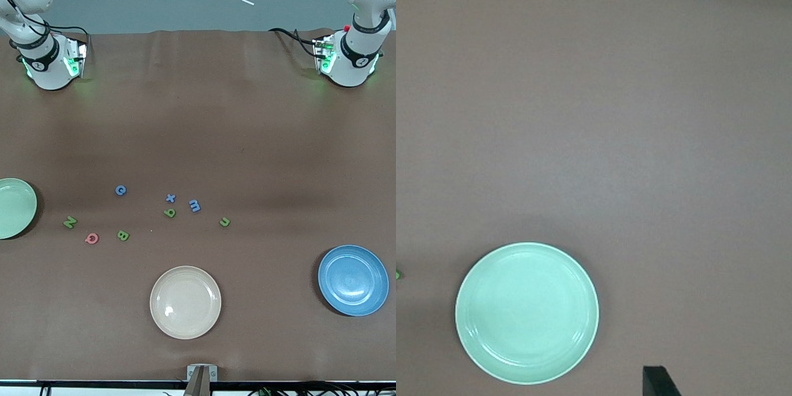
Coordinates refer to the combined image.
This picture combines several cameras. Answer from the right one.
Give me the range from the camera to the mint green plate at column 527, row 312. In cm, please. A rough figure will do. -> 62cm
Tell me the width of the mint green plate at column 527, row 312 in the real world. In cm, please. A rough figure will do. -> 20cm
